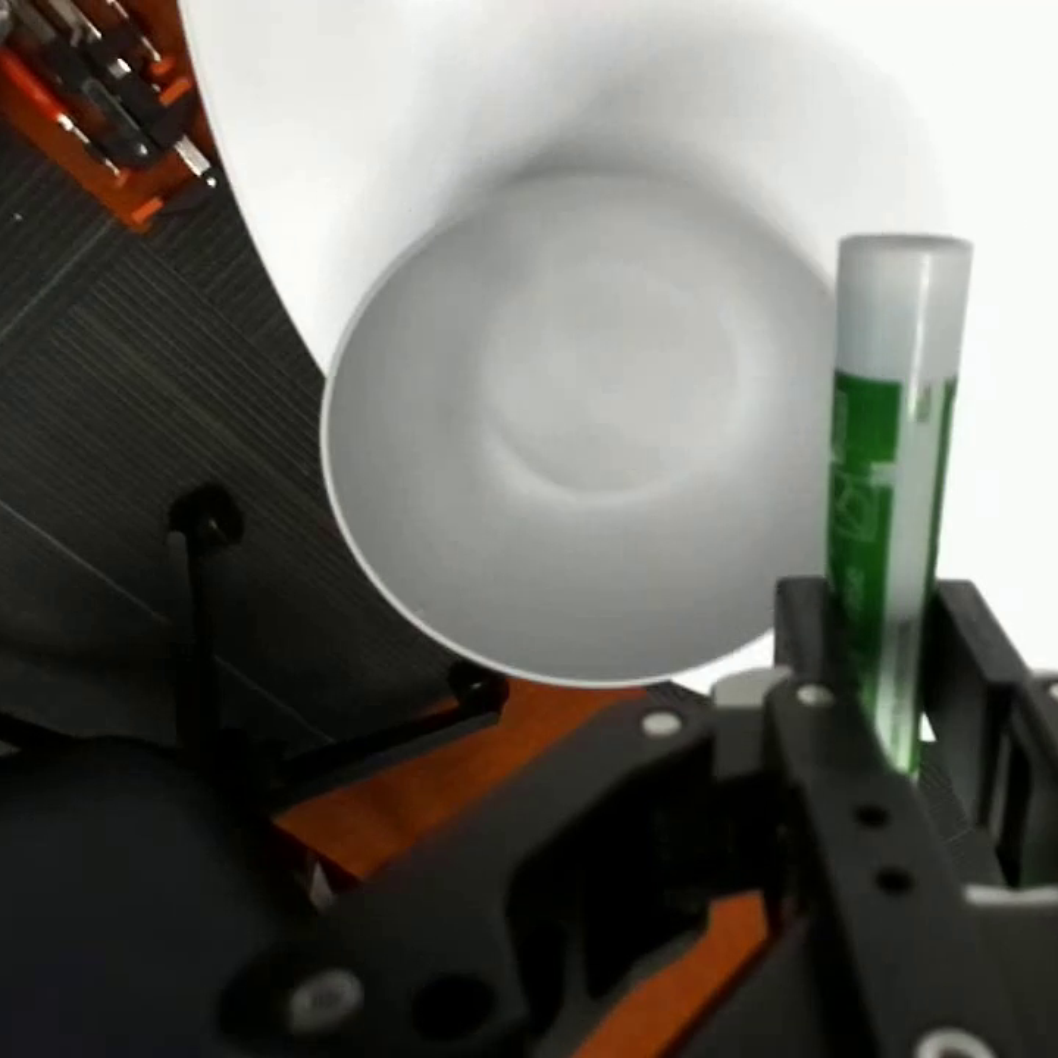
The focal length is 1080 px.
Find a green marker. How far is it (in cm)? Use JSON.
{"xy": [901, 269], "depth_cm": 13.7}
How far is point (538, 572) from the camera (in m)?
0.383
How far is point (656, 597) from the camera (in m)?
0.382
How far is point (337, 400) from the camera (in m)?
0.313
